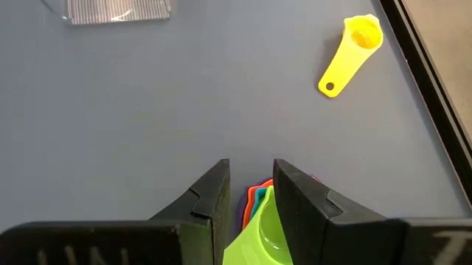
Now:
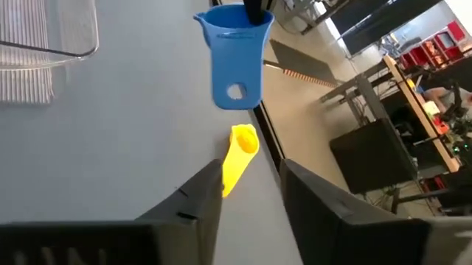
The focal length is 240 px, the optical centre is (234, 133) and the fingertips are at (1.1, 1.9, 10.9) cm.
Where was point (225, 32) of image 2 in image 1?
out of view
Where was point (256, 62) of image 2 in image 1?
out of view
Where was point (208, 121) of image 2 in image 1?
[318, 14]
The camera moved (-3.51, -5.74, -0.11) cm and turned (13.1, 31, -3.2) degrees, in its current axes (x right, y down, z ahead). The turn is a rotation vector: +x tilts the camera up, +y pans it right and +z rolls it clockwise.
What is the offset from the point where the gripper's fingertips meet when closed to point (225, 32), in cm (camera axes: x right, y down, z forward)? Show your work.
Same point in image 1: out of view, so can't triangulate
Estimated depth ≈ 16.2 cm
Right of the camera = (x - centre x) * depth / focal length = (225 - 234) * 16.2 / 240 = -0.6 cm
Down from the camera = (y - centre y) * depth / focal length = (32 - 133) * 16.2 / 240 = -6.8 cm
From the fingertips = (right, down, depth) - fingertips = (-0.6, -6.8, 16.2) - (1.1, 1.9, 10.9) = (-1.7, -8.7, 5.3) cm
Would closing now pinch that exact spot? no
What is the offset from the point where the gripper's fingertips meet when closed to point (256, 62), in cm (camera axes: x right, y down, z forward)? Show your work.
Same point in image 1: out of view, so can't triangulate
Estimated depth ≈ 14.6 cm
Right of the camera = (x - centre x) * depth / focal length = (256 - 234) * 14.6 / 240 = 1.3 cm
Down from the camera = (y - centre y) * depth / focal length = (62 - 133) * 14.6 / 240 = -4.3 cm
From the fingertips = (right, down, depth) - fingertips = (1.3, -4.3, 14.6) - (1.1, 1.9, 10.9) = (0.2, -6.2, 3.7) cm
Would closing now pinch that exact spot? no
